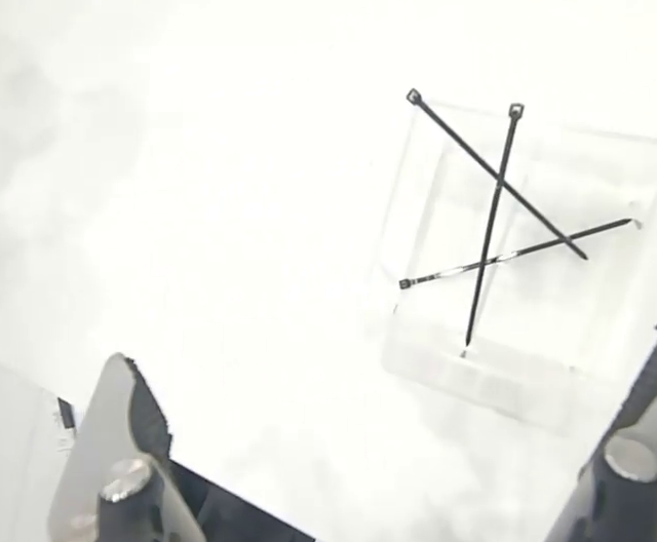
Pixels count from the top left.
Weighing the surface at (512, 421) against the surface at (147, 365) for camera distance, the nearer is the surface at (512, 421).
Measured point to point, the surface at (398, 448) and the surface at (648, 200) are 6.3in apart.
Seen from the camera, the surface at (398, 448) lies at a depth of 8.5in.
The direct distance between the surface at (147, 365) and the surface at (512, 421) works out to 8.6in.
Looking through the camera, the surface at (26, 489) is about 48.7in away.
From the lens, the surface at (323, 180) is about 9.9in away.
